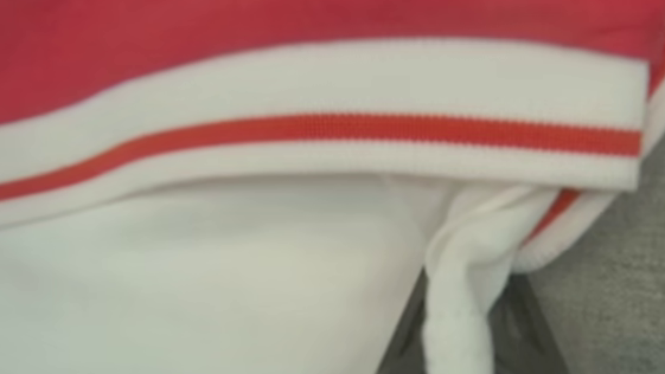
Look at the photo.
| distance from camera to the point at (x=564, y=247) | 8.3 cm. |
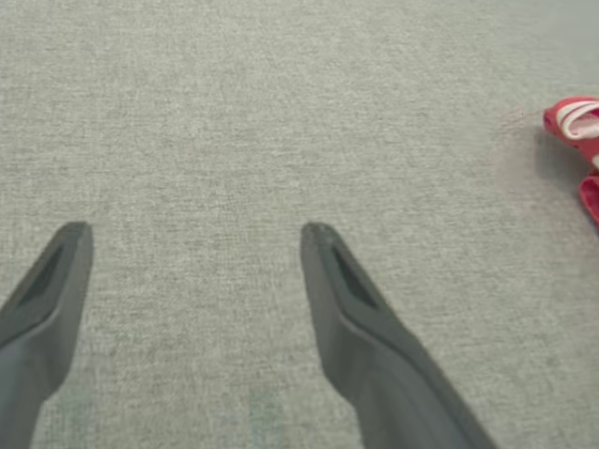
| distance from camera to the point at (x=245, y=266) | 16.0 cm. |
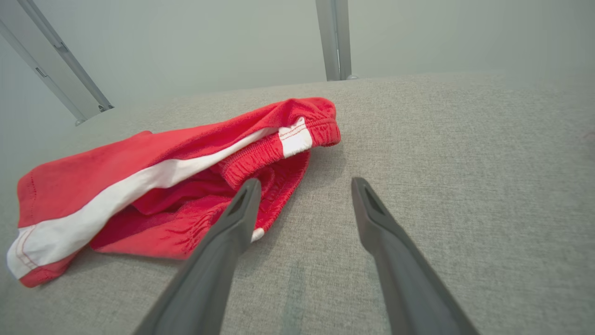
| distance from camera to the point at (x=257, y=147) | 16.1 cm. |
